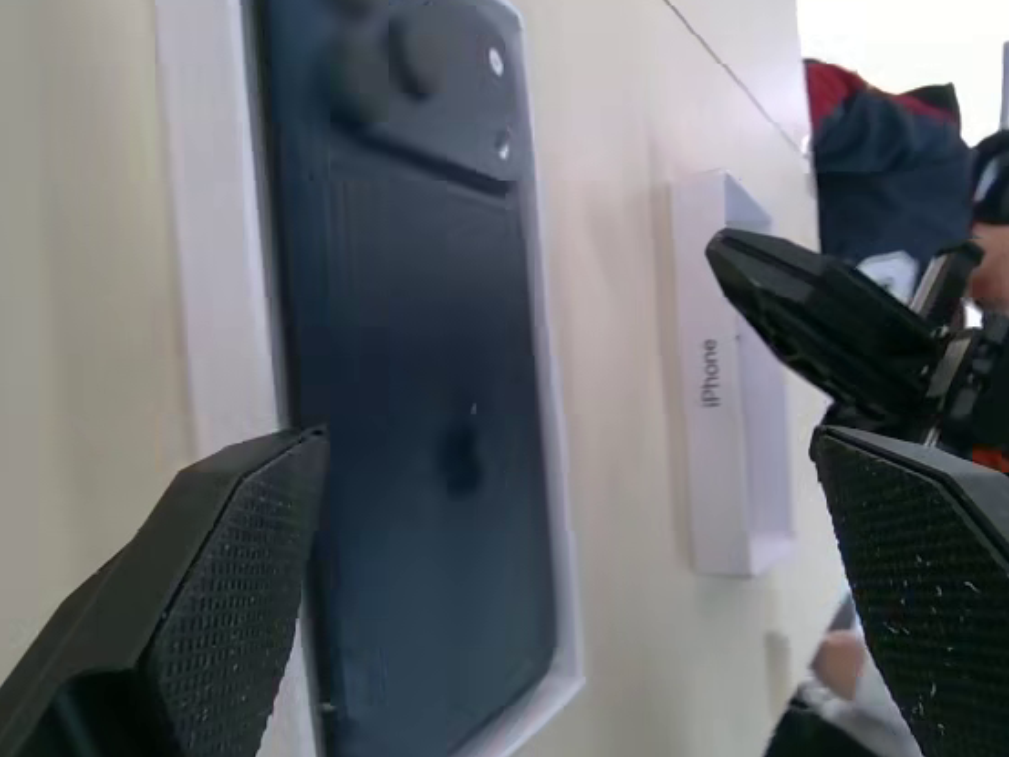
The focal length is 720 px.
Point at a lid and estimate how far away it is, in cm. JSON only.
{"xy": [723, 373], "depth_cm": 32.5}
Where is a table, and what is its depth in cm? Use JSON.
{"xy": [31, 221], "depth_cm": 10.5}
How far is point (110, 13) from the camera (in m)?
0.117
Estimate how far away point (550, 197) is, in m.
0.240
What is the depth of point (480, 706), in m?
0.153
